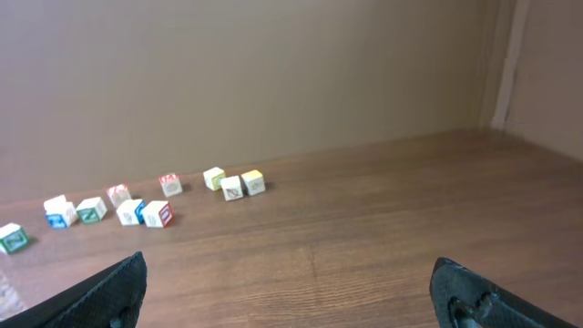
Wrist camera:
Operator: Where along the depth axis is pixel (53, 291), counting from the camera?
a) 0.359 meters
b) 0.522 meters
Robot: a)
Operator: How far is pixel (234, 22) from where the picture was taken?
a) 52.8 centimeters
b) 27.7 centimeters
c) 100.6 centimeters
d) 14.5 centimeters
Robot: a)
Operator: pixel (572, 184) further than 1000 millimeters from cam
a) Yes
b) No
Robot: b)
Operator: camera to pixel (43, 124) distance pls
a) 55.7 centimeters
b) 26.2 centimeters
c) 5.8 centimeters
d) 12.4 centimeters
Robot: a)
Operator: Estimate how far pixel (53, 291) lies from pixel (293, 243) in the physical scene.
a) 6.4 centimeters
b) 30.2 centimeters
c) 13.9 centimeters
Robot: b)
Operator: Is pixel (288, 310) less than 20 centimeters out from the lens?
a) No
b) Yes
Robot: a)
